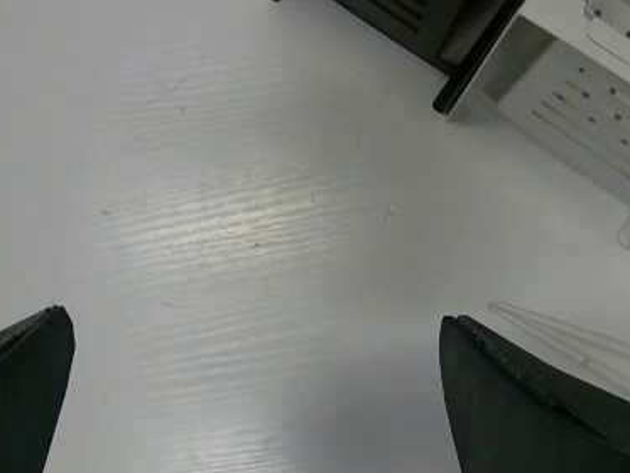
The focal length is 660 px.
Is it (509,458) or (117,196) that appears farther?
(117,196)

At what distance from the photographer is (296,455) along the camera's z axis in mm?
319

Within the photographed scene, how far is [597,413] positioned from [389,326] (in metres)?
0.234

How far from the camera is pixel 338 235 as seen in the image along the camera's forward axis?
1.074 feet

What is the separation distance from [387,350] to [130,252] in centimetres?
13.6

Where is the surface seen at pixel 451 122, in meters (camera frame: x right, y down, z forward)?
(0.067, -0.056, 0.331)

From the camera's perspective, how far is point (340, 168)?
33.0cm

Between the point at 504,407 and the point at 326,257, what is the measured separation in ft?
0.718

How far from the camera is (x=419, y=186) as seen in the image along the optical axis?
0.328 m

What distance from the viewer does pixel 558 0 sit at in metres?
0.202

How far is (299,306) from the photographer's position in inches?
12.79

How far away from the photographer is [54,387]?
5.41 inches

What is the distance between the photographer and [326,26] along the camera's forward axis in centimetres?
33.6

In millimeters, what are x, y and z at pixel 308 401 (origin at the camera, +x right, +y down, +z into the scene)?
(-4, 80, 321)

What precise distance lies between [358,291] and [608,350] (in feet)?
0.401

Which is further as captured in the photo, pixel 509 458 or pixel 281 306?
pixel 281 306

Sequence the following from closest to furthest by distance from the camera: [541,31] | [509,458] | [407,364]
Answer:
[509,458]
[541,31]
[407,364]

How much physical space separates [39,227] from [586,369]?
27.8cm

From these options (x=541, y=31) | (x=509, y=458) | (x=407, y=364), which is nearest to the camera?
(x=509, y=458)

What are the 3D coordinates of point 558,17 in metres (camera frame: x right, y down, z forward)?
(0.073, -0.065, 0.202)

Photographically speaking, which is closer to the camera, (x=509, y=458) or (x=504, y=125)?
(x=509, y=458)

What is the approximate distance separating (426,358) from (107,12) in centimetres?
23.9

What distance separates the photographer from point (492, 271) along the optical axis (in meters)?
0.325
